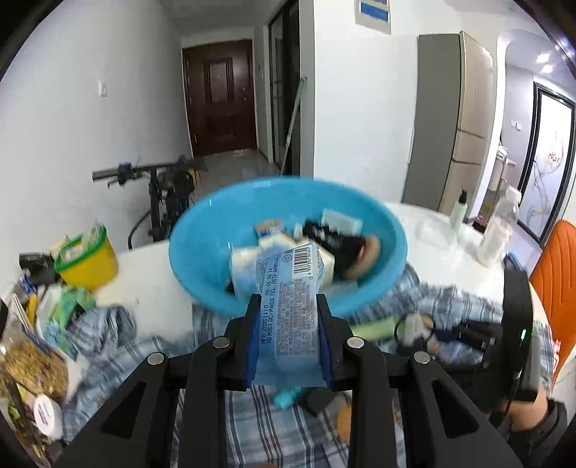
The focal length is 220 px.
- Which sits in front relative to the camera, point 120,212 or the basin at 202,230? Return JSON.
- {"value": "basin at 202,230"}
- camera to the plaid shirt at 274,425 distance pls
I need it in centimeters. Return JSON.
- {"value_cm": 17.6}
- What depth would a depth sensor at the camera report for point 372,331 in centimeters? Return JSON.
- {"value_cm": 25.5}
